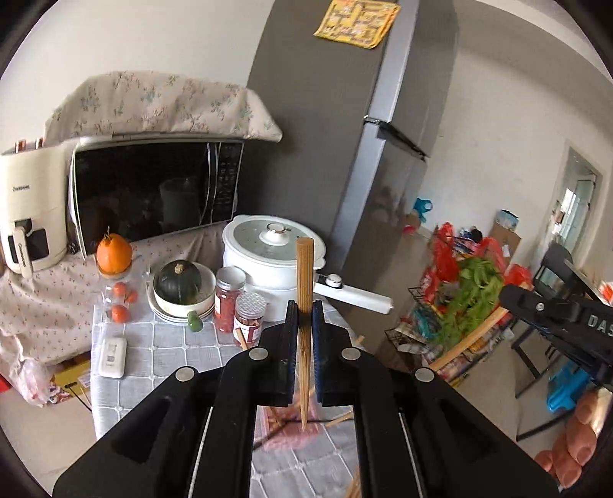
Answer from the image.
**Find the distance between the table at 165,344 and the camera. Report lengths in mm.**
~398 mm

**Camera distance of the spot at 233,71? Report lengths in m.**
~0.693 m

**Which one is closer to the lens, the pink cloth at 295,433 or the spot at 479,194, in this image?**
The pink cloth at 295,433

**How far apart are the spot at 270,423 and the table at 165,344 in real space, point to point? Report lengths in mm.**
~285 mm

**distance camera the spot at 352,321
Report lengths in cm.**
~106.1 cm

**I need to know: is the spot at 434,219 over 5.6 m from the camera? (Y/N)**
N

